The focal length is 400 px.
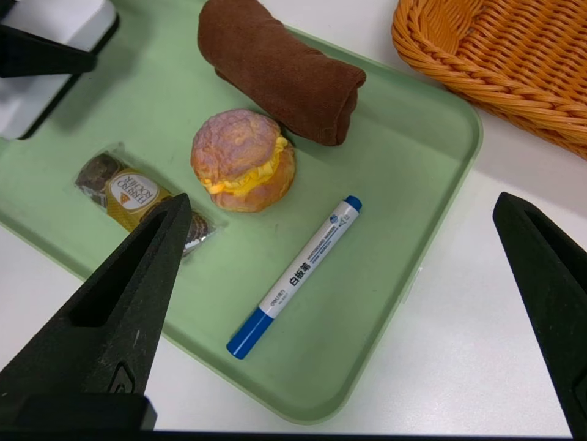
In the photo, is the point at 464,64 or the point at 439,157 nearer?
the point at 464,64

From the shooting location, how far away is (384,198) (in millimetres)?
304

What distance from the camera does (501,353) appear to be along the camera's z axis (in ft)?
0.881

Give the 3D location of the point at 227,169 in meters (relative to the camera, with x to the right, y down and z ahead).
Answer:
(-0.045, -0.035, 0.275)

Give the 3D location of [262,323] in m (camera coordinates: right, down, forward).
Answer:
(-0.023, 0.074, 0.288)

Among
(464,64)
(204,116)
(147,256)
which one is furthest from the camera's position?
(204,116)

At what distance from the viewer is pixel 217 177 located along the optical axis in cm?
28.3

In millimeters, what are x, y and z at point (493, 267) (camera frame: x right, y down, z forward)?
(144, 34, 281)

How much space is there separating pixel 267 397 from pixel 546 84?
30.9cm

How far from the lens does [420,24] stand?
24.3 centimetres

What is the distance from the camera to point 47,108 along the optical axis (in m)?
0.301

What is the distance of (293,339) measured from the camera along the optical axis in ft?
0.967

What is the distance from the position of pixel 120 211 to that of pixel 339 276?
0.571 feet

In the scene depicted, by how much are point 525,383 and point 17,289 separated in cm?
40.9

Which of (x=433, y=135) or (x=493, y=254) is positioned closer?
(x=493, y=254)

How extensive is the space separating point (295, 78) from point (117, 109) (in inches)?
7.35

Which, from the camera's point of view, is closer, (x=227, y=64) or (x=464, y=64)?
(x=464, y=64)

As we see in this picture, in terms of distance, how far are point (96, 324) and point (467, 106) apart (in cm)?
29.7

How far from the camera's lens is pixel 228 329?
1.000 ft

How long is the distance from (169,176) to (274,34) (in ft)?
0.475

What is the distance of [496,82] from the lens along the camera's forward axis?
8.66 inches

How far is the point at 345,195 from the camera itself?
12.20 inches

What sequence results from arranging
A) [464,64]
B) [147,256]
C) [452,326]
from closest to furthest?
1. [147,256]
2. [464,64]
3. [452,326]
